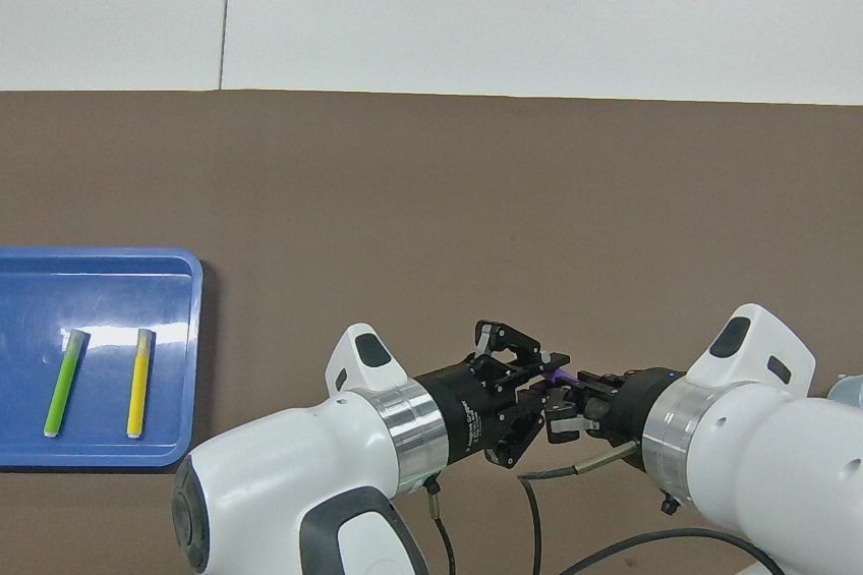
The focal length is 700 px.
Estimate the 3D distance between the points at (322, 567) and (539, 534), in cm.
46.9
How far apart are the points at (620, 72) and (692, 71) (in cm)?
9.8
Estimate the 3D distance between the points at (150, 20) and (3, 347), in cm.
47.4
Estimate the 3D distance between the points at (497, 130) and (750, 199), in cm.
34.9
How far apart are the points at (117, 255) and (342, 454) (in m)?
0.592
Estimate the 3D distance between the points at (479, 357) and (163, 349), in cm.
50.2
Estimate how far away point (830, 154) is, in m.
0.929
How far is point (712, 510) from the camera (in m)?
0.393
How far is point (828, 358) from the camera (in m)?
0.889
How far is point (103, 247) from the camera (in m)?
0.885
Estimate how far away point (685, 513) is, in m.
0.859
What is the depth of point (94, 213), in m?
0.899
